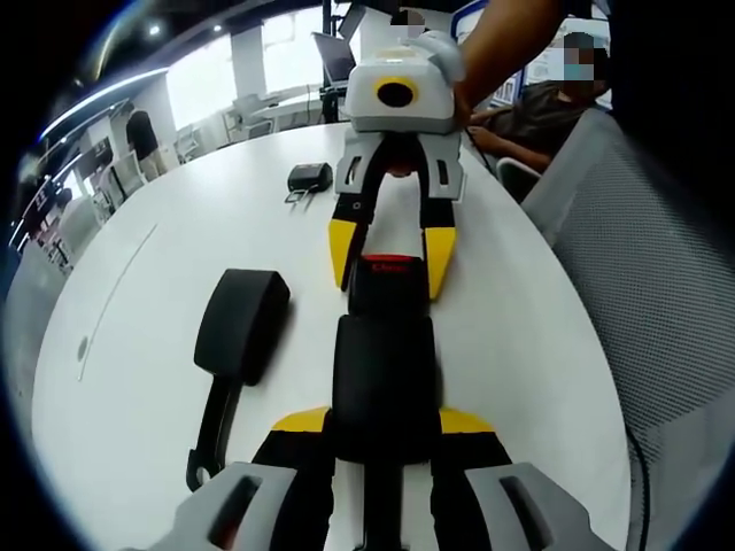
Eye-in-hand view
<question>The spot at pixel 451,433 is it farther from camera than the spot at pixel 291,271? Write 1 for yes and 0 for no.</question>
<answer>0</answer>
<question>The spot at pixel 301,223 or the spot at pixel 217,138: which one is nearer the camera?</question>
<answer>The spot at pixel 301,223.</answer>
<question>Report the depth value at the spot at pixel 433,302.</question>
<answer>16.5 cm.</answer>
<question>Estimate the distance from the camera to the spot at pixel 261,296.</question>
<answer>13.5 cm.</answer>
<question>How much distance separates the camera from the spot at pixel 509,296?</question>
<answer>16.7 cm.</answer>
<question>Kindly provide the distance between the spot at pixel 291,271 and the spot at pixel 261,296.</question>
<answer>5.4 cm.</answer>
